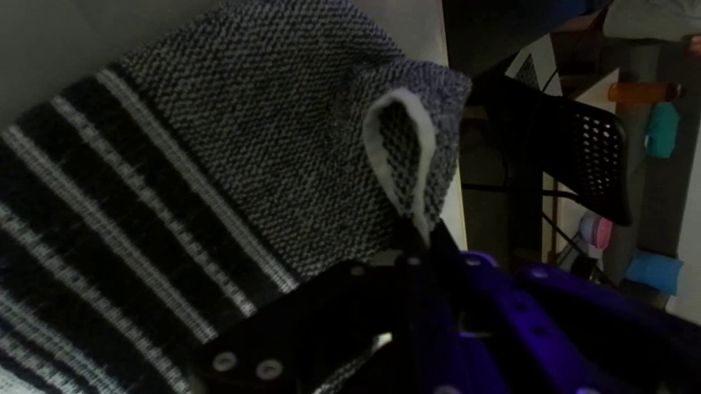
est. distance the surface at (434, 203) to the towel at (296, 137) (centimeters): 7.3
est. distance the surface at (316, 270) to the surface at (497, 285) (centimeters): 9.5
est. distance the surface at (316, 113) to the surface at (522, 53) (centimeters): 119.1
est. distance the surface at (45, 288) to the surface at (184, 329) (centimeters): 5.4
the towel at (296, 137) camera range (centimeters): 19.1
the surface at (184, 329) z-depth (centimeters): 17.7
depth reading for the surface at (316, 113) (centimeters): 19.1
